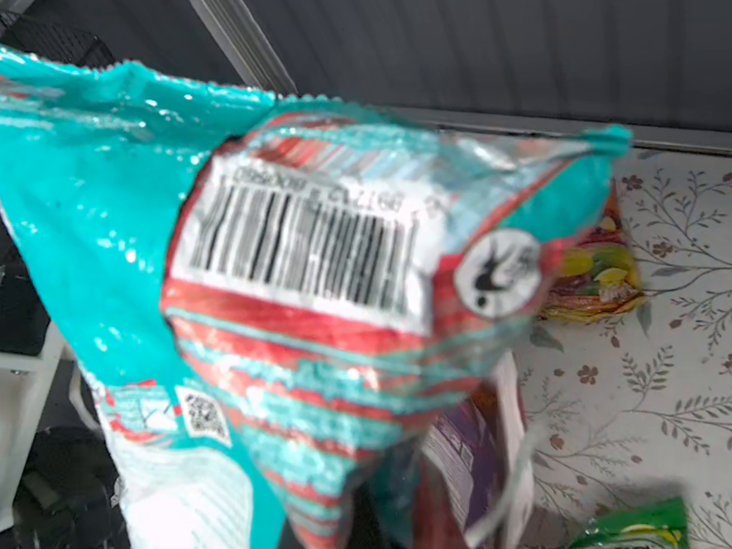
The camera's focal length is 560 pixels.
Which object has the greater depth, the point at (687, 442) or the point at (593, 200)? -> point at (687, 442)
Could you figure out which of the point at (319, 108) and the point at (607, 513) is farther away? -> point at (607, 513)
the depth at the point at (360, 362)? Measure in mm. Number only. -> 70
